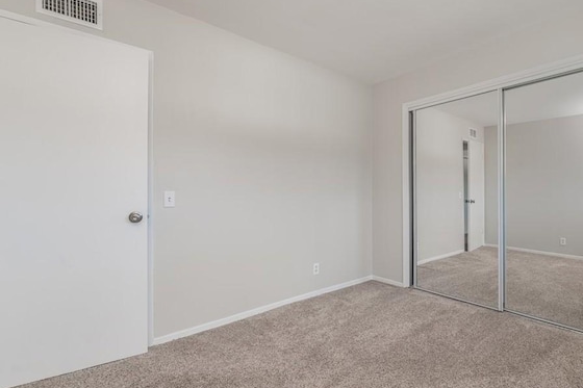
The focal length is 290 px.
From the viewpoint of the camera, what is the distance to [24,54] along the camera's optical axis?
171 cm

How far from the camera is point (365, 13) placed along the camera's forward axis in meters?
2.30

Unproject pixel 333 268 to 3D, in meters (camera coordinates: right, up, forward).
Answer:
(0.50, -0.88, 3.44)

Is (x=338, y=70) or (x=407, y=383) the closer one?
(x=407, y=383)

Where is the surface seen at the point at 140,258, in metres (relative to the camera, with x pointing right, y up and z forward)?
(-1.07, -0.45, 2.07)

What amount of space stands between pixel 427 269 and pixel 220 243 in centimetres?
247

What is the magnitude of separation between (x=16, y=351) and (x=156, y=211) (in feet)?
3.57

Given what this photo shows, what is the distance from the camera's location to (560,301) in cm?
262

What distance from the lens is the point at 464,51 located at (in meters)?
2.92

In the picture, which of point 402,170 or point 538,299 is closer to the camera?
point 538,299

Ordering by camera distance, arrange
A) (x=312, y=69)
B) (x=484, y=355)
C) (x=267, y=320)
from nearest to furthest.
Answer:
(x=484, y=355)
(x=267, y=320)
(x=312, y=69)

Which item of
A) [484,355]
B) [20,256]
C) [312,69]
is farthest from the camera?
[312,69]

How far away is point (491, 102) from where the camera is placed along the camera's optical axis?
9.42 ft

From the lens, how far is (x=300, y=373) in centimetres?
183

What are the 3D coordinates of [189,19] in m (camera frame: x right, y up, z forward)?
(-0.82, 1.42, 2.35)

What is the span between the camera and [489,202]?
291 cm

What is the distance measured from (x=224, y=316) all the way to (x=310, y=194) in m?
1.49

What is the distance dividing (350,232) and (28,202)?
2996 mm

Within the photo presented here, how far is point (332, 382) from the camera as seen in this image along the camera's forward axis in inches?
69.0

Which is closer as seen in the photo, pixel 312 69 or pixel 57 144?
pixel 57 144

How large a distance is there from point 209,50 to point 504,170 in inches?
115

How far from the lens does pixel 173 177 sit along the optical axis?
2276 millimetres

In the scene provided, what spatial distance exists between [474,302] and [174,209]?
3.02 m
